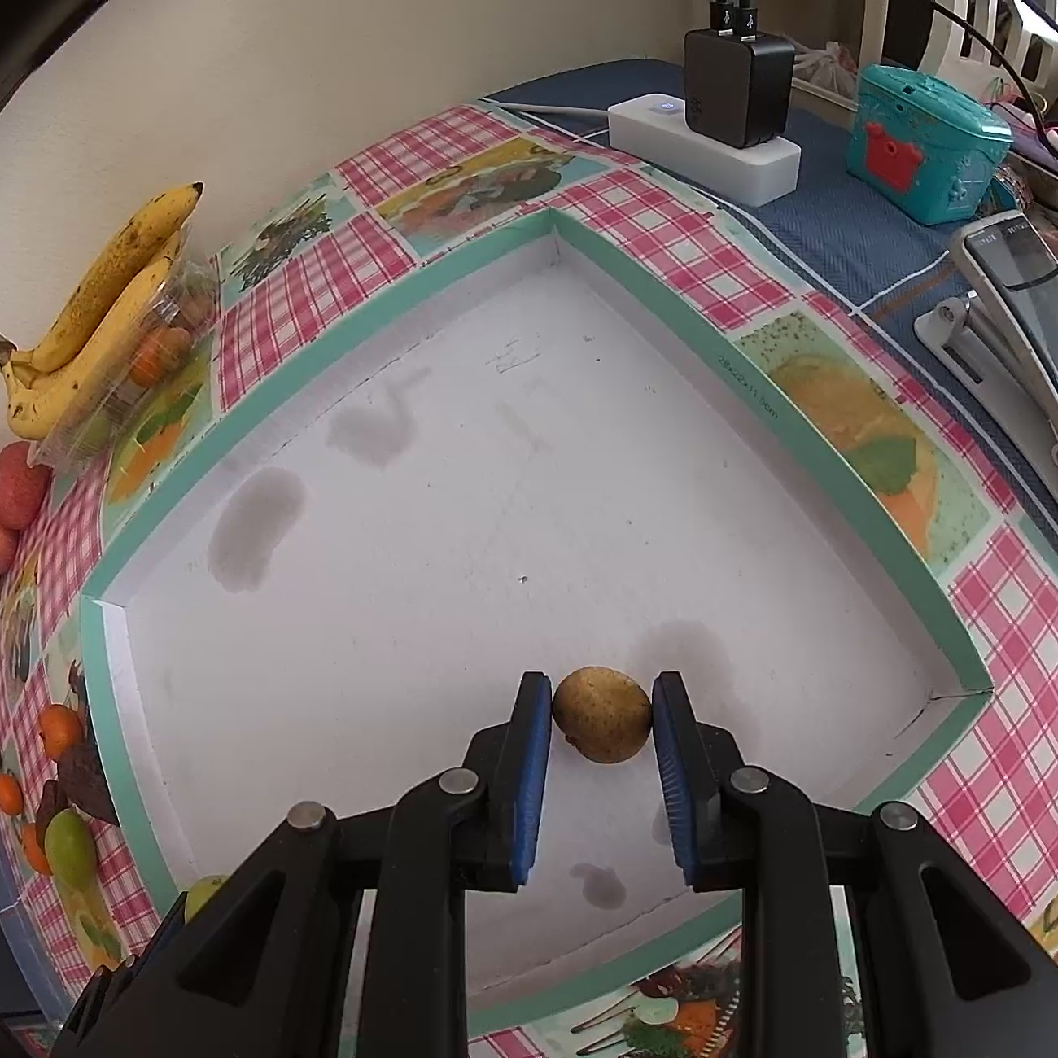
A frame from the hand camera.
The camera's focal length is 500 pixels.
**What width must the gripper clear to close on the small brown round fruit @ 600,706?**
25 mm

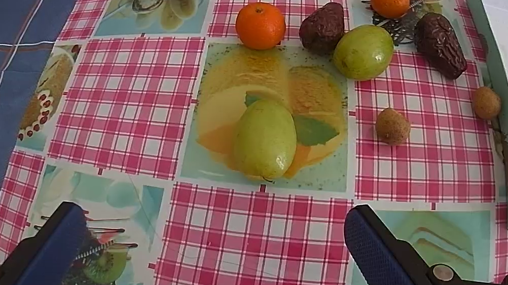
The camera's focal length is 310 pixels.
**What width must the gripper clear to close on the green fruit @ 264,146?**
38 mm

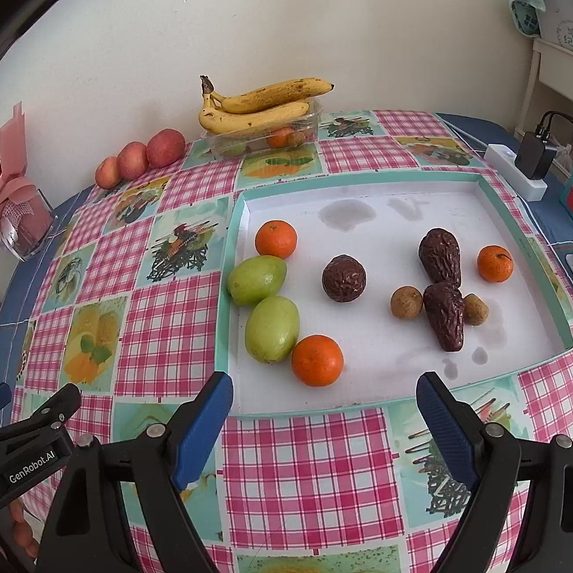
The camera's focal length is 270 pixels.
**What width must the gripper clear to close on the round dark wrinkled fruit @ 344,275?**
35 mm

